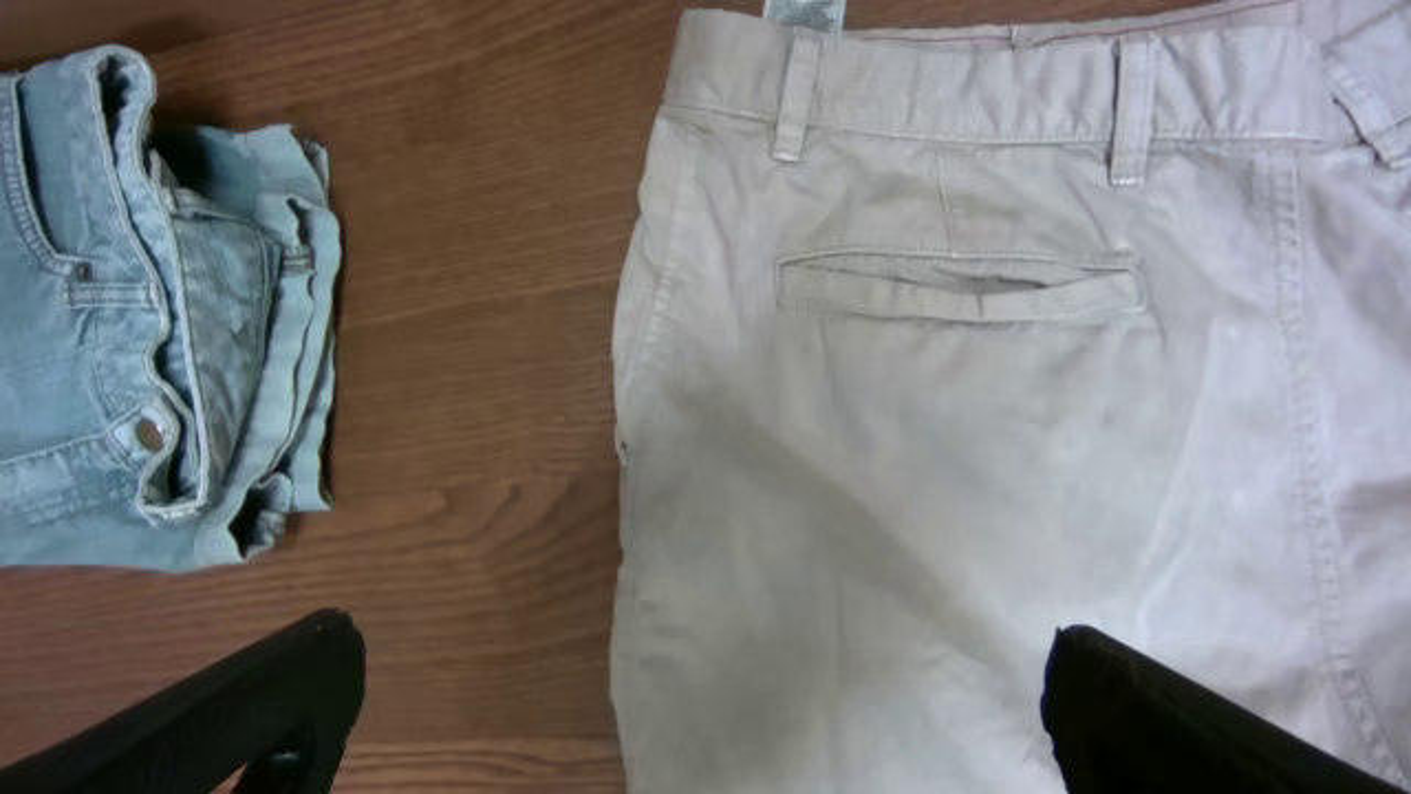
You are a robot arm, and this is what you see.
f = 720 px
Measured along its longest side, the back welt pocket is about 154 millimeters.
Width-wise, the back welt pocket comes in at 30 millimeters.
The straight-line distance between the beige shorts at x=1010, y=338 and the cloth at x=168, y=230 is 366 millimeters.
